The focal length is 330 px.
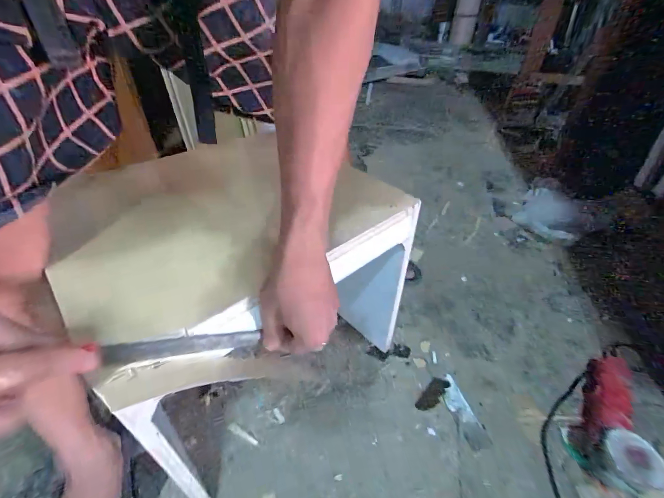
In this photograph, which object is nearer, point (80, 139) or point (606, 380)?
point (80, 139)

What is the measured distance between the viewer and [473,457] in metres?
0.568

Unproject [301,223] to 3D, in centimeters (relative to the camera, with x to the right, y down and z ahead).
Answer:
(-2.6, -2.3, 29.3)

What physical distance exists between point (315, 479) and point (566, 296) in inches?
29.87

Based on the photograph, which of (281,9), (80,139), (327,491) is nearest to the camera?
(281,9)

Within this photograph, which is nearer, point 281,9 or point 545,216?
point 281,9

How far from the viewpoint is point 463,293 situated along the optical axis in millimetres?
909

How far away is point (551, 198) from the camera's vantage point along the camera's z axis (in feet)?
3.551

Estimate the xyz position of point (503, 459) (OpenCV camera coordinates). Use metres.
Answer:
(0.306, 0.373, 0.570)

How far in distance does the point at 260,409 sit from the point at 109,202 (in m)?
0.462

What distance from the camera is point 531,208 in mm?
1121

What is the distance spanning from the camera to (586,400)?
628 mm

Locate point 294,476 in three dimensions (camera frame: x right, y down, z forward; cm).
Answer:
(-6.3, 38.4, 55.6)

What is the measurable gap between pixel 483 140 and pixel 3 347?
1579 mm

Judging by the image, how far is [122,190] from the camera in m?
0.574

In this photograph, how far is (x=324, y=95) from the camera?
263 mm

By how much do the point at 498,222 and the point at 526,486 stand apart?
2.704 ft

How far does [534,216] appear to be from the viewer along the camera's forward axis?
1091 millimetres

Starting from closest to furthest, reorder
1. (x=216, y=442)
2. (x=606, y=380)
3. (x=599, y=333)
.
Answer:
(x=216, y=442) → (x=606, y=380) → (x=599, y=333)

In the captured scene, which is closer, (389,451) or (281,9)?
(281,9)

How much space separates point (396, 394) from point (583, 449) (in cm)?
32.8

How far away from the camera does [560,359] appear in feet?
2.322

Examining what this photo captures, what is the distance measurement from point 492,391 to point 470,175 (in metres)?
0.950
